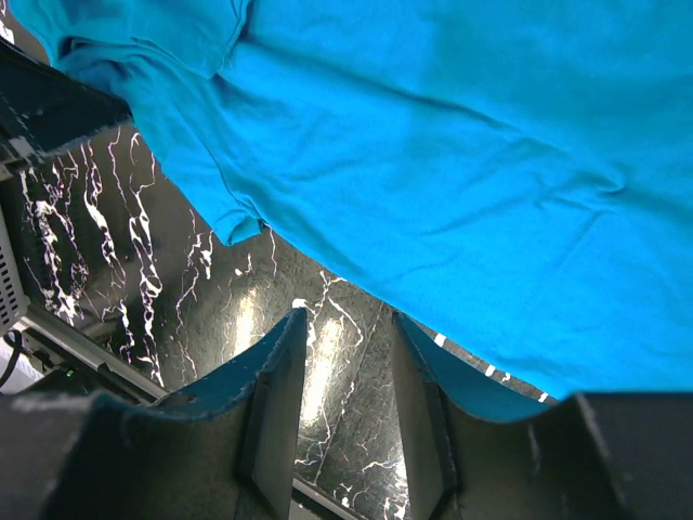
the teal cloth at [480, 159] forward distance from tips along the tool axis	0.09 metres
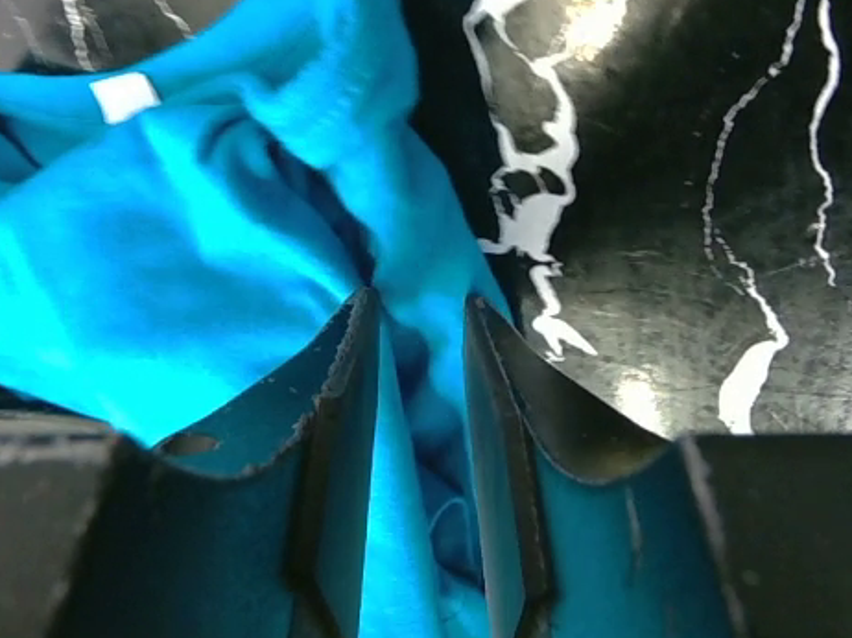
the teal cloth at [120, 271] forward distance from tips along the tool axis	0.02 metres
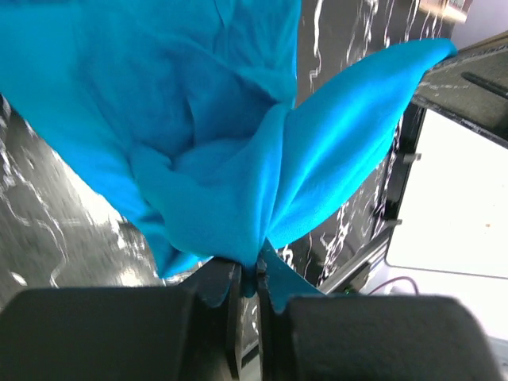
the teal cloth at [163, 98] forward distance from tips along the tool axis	0.11 metres
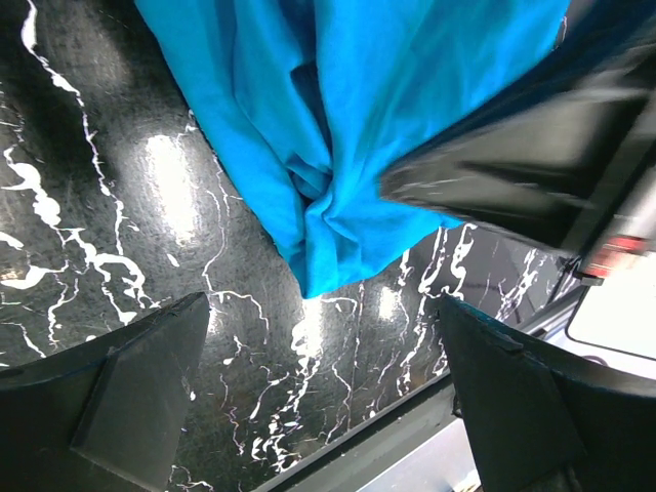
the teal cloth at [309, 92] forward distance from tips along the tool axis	0.07 metres
